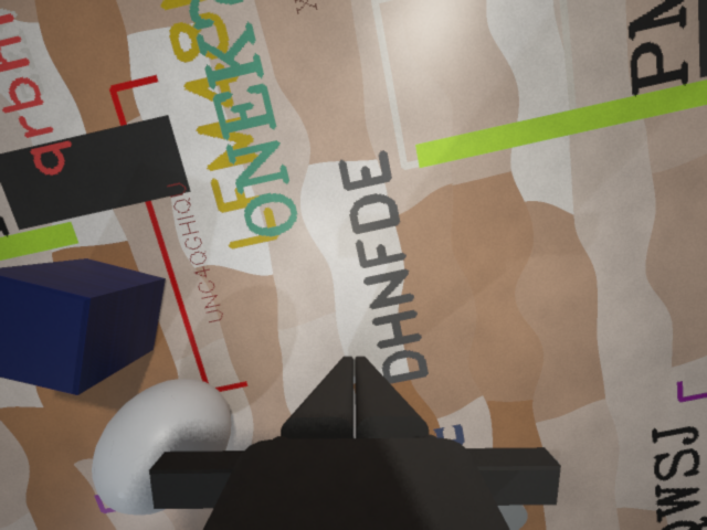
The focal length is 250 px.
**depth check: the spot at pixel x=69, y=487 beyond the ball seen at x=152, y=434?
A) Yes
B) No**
A

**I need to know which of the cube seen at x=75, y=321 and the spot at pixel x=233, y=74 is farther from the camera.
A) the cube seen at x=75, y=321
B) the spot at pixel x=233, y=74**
B

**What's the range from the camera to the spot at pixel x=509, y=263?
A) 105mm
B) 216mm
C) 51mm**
A

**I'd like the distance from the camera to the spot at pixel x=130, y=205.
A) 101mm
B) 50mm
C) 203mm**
A

